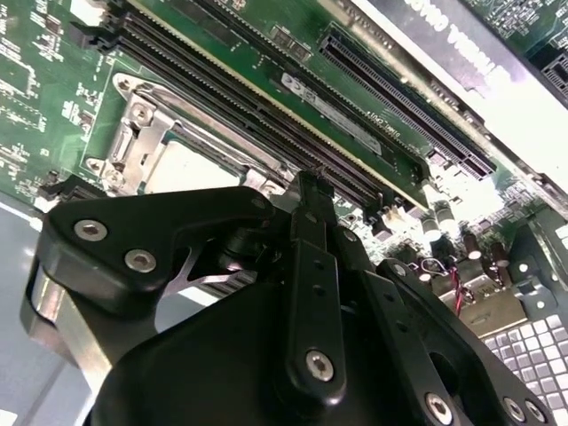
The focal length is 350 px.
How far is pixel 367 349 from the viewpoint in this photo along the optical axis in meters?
0.083

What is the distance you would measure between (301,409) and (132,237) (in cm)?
4.9

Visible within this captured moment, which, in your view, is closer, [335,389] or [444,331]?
[335,389]

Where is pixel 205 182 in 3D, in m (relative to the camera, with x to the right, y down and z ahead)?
(-0.038, -0.014, 0.174)

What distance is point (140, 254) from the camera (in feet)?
0.245

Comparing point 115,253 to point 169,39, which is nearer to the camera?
point 115,253

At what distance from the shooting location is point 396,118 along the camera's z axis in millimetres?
147

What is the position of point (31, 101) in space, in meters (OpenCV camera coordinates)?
(-0.120, -0.052, 0.166)

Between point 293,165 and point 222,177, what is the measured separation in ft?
0.114

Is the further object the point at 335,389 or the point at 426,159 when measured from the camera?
the point at 426,159

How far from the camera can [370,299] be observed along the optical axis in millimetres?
91

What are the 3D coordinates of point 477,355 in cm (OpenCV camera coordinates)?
(5.0, 3.8, 9.0)

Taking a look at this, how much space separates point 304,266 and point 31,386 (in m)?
0.169

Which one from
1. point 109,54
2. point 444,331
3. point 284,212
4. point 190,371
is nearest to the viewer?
point 190,371

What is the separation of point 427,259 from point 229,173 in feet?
0.382

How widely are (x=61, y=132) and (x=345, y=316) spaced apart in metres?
0.167

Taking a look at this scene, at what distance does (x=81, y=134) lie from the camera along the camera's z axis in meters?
0.175

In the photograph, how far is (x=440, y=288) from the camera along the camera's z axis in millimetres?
197

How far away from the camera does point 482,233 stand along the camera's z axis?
0.181 metres

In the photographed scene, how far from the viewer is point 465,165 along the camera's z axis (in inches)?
5.71

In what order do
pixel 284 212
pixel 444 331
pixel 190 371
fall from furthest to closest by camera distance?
1. pixel 284 212
2. pixel 444 331
3. pixel 190 371

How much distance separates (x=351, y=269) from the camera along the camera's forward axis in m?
0.107

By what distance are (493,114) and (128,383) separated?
83 millimetres
